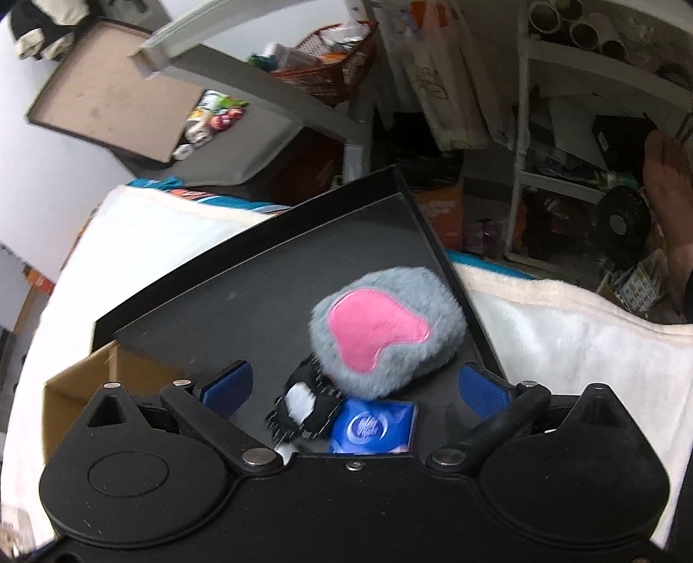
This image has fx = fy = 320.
In this image, the depth of pixel <116, 100> is roughly 47.1 cm.
The tray @ <260, 269> lies at a distance from the blue tissue pack @ <373, 427> of about 17.6 cm.
Pixel <348, 211> appears at a camera distance of 28.1 cm.
From the camera's viewpoint, the farther of pixel <276, 367> and the tray @ <260, 269> is the tray @ <260, 269>.
Measured from the camera, the blue tissue pack @ <373, 427> is 17.8 cm away.
Pixel <87, 270> lies at roughly 44.1 cm from the camera.
The estimated depth of pixel <442, 50> from the camera is 34.6 cm.
